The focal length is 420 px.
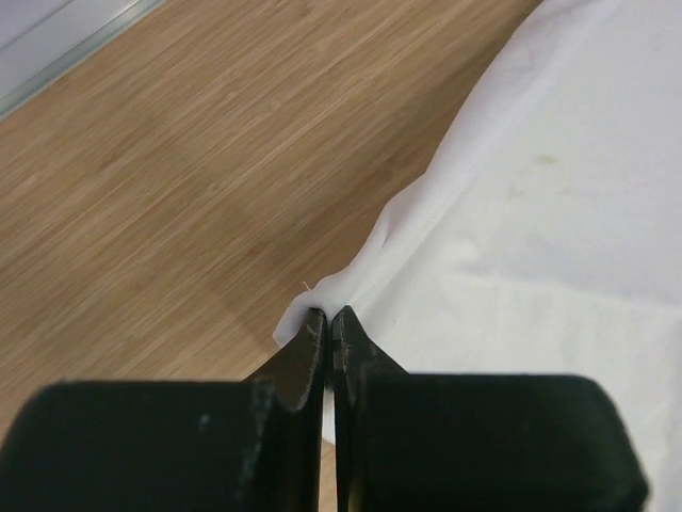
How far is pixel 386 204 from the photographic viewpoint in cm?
27.3

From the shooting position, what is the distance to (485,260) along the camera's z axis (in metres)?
0.28

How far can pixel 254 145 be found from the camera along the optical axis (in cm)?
25.8

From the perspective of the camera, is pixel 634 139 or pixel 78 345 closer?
pixel 78 345

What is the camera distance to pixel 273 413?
3.7 cm

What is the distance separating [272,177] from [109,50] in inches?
4.66

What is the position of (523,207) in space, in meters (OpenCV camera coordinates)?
(0.124, -0.035, 0.284)

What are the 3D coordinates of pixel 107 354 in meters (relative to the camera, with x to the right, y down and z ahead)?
(-0.142, 0.058, 0.251)

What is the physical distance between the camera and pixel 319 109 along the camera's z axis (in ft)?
0.86

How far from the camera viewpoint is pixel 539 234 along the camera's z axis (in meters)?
0.29

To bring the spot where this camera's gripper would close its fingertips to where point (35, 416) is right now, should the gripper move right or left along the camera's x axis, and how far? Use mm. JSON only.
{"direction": "left", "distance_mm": 20}

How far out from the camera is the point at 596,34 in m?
0.29

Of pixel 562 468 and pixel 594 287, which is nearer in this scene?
pixel 562 468

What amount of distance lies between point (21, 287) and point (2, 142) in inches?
3.29

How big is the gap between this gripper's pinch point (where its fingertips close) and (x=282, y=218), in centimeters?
12.6

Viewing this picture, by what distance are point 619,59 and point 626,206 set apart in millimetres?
103

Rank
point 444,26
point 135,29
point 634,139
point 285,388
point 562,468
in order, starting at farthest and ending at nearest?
point 634,139 → point 444,26 → point 135,29 → point 285,388 → point 562,468

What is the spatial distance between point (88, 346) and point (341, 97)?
217 millimetres

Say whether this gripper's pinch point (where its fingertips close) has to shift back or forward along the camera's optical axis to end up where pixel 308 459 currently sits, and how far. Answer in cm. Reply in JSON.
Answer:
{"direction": "back", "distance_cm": 9.5}

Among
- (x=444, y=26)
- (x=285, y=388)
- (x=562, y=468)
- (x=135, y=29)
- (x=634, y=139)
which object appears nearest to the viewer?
(x=562, y=468)

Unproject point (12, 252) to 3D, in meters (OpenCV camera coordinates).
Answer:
(-0.191, -0.004, 0.240)

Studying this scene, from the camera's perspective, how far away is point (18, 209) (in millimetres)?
239

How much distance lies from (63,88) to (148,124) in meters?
0.05

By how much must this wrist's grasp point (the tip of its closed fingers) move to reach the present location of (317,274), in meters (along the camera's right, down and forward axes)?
(-0.013, -0.008, 0.119)

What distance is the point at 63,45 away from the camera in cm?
23.7

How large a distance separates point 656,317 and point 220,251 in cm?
31.6

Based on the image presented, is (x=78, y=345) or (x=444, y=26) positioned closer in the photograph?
(x=78, y=345)
